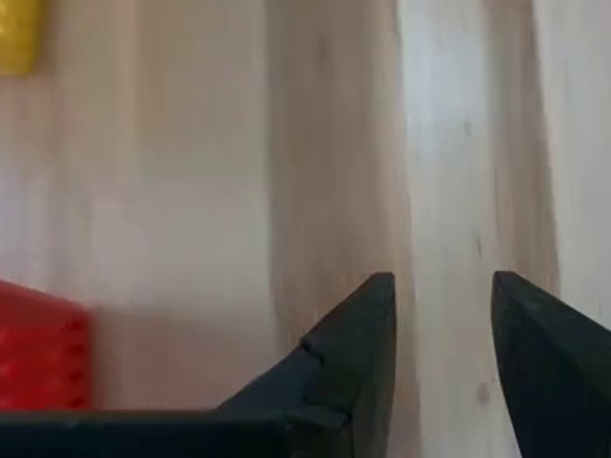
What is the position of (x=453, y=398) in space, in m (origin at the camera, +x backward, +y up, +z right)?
(-0.159, -0.050, 0.044)

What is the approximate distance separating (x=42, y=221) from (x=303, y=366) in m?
0.148

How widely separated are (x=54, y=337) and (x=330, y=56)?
0.375 feet

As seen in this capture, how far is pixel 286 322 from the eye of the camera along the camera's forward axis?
0.563 feet

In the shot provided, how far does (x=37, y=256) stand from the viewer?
19.0cm

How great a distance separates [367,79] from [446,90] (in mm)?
26

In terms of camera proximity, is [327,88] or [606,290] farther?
[327,88]

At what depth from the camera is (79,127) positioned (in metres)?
0.192

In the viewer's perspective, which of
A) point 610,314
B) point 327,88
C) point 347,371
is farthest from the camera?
point 327,88

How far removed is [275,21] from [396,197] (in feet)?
0.234

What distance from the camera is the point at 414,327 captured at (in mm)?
163

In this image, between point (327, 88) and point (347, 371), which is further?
point (327, 88)

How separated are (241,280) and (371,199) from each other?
47 millimetres

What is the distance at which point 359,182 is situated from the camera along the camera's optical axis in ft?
0.560

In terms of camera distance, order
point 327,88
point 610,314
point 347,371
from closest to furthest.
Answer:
point 347,371
point 610,314
point 327,88

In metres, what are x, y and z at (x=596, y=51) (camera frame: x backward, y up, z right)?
(-0.158, 0.056, 0.092)

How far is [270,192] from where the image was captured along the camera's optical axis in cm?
17.6

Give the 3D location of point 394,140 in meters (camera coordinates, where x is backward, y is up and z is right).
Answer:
(-0.169, 0.028, 0.028)

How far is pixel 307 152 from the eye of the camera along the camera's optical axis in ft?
0.574

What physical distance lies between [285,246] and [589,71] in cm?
11.1

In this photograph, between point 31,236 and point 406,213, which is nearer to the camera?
point 406,213

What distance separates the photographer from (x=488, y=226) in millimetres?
161

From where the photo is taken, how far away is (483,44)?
0.166 metres
